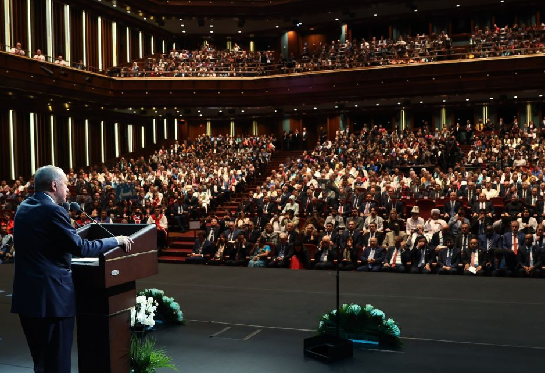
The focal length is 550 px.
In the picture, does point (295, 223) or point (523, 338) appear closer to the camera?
point (523, 338)

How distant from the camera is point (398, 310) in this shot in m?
5.06

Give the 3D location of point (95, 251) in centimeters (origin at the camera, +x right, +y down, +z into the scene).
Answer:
(-79, 29, 247)

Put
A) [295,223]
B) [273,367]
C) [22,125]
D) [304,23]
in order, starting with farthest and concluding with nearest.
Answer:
[304,23]
[22,125]
[295,223]
[273,367]

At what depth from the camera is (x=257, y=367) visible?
3486 mm

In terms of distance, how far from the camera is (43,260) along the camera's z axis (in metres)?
2.46

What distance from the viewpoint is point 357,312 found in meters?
3.98

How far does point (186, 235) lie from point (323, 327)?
323 inches

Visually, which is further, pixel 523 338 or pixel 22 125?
pixel 22 125

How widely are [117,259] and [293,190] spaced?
9427 millimetres

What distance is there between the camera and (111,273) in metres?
2.57

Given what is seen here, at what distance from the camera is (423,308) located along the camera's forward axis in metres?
5.13

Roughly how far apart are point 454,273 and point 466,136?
10.3 meters

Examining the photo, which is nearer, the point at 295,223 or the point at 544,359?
the point at 544,359

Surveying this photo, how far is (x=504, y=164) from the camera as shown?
509 inches

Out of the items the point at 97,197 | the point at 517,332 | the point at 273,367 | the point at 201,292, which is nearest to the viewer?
the point at 273,367

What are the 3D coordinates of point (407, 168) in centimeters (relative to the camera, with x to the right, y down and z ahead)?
(339, -44, 1372)

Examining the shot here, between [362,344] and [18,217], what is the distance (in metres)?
2.52

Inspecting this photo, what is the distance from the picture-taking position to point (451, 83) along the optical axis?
1778 centimetres

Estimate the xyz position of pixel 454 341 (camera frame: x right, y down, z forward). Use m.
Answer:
(1.34, 1.13, 3.97)

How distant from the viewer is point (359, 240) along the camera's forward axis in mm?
9142

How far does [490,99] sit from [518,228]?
12781 millimetres

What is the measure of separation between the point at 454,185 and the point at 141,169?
971 cm
